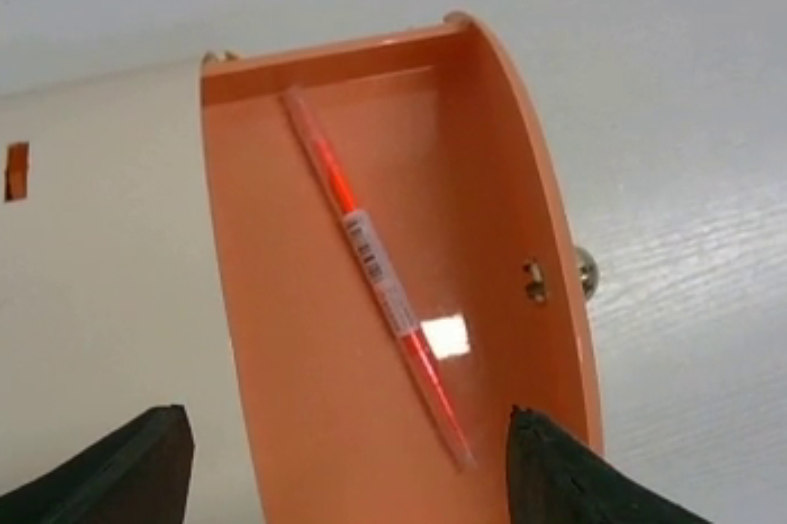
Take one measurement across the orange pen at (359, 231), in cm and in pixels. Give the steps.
Real span: about 14.8 cm
Edge pixels: (292, 89), (472, 467)
Apparent span = sqrt((472 - 292)^2 + (467 - 89)^2) = 419 px
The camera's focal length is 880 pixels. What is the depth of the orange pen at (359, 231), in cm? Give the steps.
Depth = focal length * real span / apparent span = 880 * 14.8 / 419 = 31.1 cm
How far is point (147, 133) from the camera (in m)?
0.261
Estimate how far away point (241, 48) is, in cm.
50.8
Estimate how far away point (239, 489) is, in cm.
24.4
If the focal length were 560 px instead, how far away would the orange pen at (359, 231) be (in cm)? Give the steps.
Depth = focal length * real span / apparent span = 560 * 14.8 / 419 = 19.8 cm
